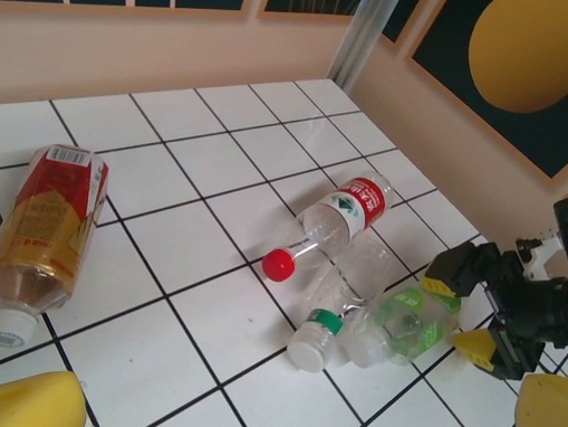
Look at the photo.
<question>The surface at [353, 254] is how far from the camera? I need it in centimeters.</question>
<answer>55.2 cm</answer>
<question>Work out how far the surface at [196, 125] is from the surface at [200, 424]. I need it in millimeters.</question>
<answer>390 mm</answer>
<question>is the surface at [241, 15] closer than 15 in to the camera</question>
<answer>no</answer>
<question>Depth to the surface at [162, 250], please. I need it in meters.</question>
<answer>0.454 m</answer>
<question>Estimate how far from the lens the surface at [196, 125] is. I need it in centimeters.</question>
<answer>60.9 cm</answer>
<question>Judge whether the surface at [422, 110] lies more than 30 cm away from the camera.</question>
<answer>yes</answer>
